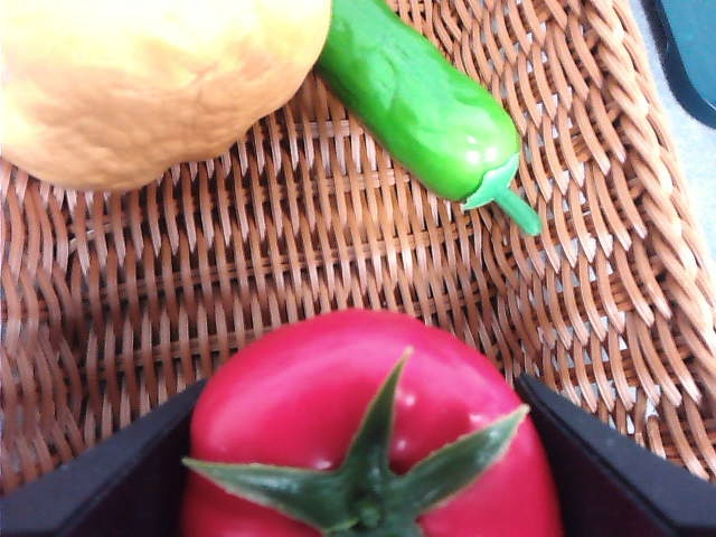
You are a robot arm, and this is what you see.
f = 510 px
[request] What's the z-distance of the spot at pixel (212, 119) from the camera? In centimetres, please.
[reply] 13.0 cm.
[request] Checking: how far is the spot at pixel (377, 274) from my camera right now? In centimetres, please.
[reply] 16.7 cm.
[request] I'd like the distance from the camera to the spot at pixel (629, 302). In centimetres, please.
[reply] 13.2 cm.
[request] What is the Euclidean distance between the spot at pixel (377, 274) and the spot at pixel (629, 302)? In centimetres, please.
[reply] 7.3 cm.
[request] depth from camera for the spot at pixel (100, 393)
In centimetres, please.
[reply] 15.1 cm.
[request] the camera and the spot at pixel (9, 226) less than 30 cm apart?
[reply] Yes.
